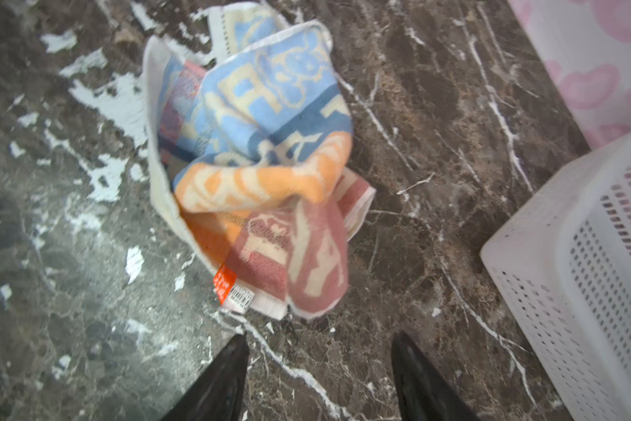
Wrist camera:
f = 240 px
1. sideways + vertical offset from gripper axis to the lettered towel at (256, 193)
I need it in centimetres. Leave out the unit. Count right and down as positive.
-3.0, -4.1
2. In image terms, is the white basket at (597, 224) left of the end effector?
Nope
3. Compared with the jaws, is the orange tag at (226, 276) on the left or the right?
left
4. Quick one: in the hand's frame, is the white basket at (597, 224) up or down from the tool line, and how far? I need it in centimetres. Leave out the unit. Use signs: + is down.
7.1
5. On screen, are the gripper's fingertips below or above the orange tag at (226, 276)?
Below
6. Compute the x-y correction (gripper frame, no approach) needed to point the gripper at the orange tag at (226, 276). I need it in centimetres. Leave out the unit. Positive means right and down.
-7.0, 3.7
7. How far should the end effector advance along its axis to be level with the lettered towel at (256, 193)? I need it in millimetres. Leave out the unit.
49
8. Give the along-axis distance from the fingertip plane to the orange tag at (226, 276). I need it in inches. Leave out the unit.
3.2
